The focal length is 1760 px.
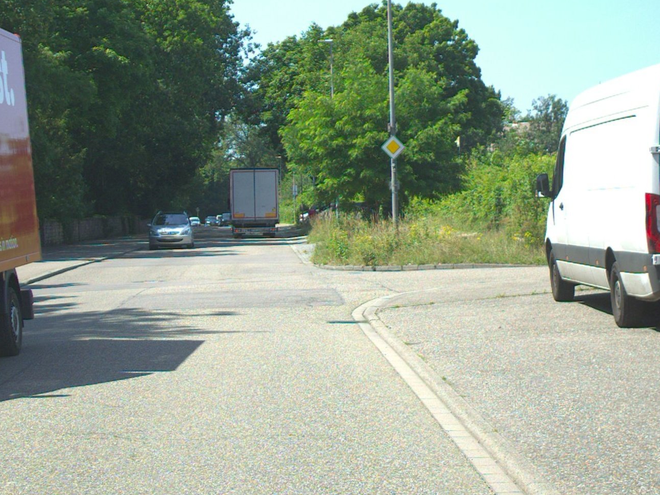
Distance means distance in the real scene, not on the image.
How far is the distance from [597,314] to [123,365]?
6.38 m

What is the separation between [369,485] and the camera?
9395 millimetres

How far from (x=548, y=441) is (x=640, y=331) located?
24.0ft

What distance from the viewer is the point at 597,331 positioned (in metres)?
18.0

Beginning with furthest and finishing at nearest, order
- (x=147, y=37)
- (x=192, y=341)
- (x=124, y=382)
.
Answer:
1. (x=147, y=37)
2. (x=192, y=341)
3. (x=124, y=382)

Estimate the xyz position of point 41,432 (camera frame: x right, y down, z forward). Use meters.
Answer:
(-1.91, 1.21, 11.57)

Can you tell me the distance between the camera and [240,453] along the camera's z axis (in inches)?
416

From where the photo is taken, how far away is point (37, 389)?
14239 millimetres

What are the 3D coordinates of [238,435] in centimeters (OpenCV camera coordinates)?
(-59, 121, 1140)

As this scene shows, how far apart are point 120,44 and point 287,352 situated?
192ft

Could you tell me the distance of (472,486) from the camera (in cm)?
940

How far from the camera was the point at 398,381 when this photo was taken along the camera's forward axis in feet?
47.9

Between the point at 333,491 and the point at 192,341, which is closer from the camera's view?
the point at 333,491

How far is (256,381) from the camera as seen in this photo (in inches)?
577

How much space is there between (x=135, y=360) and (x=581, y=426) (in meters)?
6.30

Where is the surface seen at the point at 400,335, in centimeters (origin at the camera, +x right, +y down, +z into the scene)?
(78, 97, 1956)

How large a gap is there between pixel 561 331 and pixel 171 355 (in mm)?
4147

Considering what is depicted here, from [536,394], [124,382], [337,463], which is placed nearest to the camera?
[337,463]

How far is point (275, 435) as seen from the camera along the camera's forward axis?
11.5 metres

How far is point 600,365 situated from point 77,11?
6053 cm

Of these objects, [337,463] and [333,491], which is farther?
[337,463]

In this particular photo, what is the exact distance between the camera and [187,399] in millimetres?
13340

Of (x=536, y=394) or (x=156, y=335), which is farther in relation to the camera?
(x=156, y=335)
